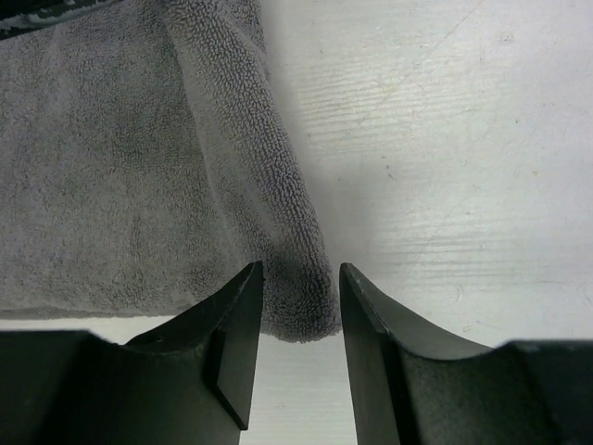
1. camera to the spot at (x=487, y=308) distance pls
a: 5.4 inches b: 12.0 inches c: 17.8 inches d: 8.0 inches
d: 8.0 inches
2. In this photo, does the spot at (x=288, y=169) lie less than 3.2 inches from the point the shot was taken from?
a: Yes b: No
b: No
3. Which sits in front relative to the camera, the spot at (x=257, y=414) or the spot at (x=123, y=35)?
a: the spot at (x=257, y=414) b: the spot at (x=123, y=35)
b: the spot at (x=123, y=35)
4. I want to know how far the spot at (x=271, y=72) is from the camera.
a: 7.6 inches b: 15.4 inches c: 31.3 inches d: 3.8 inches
a: 7.6 inches
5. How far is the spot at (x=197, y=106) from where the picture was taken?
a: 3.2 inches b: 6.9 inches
b: 6.9 inches
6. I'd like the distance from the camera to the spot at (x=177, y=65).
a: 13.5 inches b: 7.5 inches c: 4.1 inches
b: 7.5 inches
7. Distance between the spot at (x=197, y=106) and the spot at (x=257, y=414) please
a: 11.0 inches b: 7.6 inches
b: 7.6 inches
